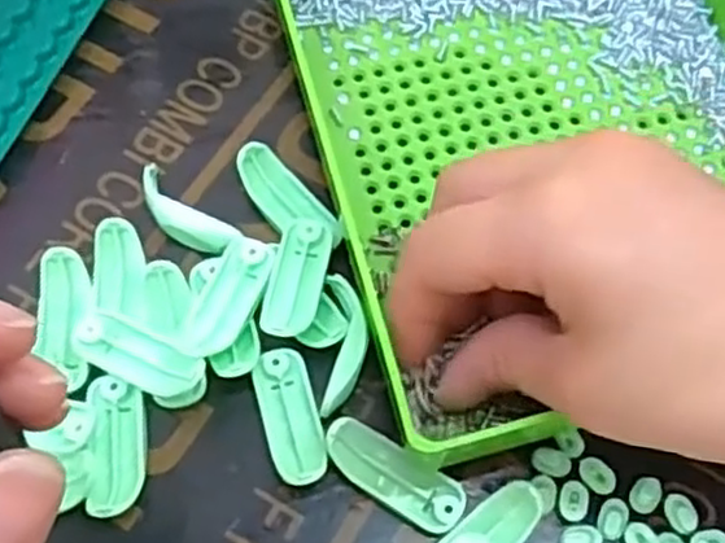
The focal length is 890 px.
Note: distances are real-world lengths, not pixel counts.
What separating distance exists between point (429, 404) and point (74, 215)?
13.1cm

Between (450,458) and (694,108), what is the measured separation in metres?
0.140

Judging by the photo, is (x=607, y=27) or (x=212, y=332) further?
(x=607, y=27)

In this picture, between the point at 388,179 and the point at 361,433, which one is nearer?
the point at 361,433

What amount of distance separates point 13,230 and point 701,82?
0.741 feet

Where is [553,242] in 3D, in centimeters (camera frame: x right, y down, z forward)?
(4.0, -0.6, 18.4)

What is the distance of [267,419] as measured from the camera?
0.825ft

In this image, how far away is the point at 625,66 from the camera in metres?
0.291

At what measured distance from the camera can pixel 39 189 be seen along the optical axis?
0.291 metres

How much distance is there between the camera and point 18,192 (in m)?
0.291

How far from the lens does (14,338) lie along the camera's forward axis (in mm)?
152

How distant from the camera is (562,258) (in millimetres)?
184

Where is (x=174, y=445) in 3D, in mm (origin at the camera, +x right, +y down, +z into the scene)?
(-53, 49, 255)

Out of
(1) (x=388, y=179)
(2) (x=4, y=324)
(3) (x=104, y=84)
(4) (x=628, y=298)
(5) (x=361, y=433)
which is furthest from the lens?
(3) (x=104, y=84)

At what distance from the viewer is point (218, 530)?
24.5 centimetres

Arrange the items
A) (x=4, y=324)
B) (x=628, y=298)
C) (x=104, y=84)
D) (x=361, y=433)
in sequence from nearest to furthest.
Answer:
(x=4, y=324), (x=628, y=298), (x=361, y=433), (x=104, y=84)

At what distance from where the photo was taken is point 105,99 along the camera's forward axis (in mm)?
305

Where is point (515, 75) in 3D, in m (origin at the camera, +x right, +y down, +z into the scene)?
(0.051, -0.065, 0.291)

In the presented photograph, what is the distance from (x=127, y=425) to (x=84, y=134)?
103 mm

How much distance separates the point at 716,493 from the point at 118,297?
0.182 meters

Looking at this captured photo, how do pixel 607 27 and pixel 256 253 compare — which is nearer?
pixel 256 253

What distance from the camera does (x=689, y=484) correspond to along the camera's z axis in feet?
0.808

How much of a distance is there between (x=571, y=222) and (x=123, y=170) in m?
0.165
